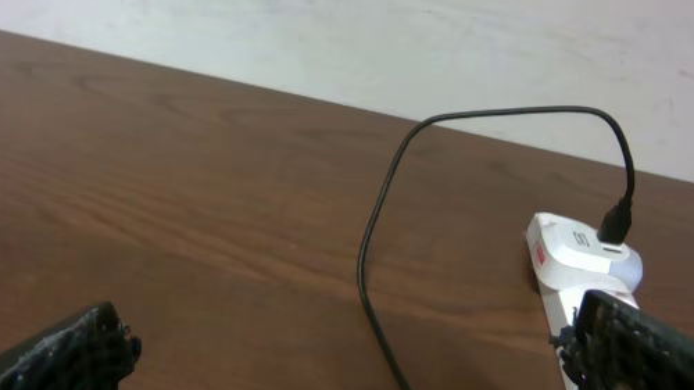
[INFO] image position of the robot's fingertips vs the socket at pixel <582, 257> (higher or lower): lower
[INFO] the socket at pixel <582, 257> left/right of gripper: right
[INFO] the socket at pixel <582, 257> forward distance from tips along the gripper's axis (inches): 8
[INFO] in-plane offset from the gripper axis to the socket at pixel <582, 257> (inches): 7 to the right; 5 down
